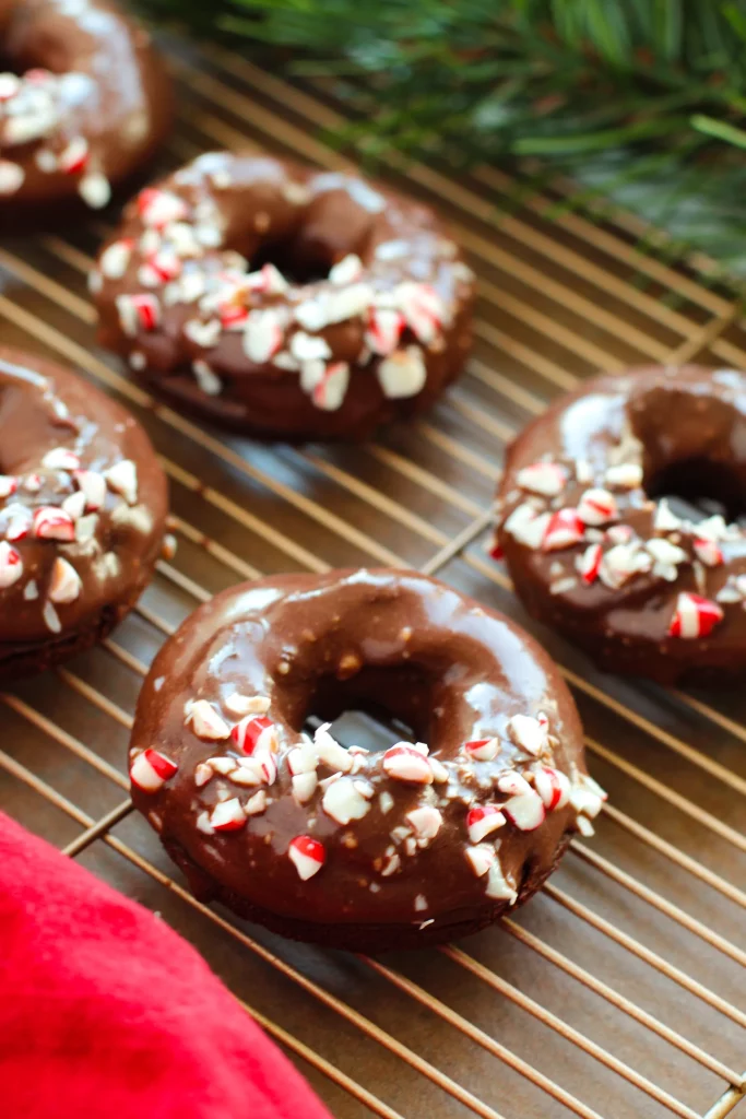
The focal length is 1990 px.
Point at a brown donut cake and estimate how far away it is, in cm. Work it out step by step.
Position in the image: (355, 798)
Edges: (137, 720), (600, 801)
Size in the image = sqrt((600 - 137)^2 + (801 - 720)^2) = 470 px
Real size: about 8.0 cm
Depth = focal length * real size / size in the image = 1990 * 8.0 / 470 = 33.9 cm
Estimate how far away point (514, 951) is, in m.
0.353
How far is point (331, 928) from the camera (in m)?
0.334
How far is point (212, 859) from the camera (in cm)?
33.3
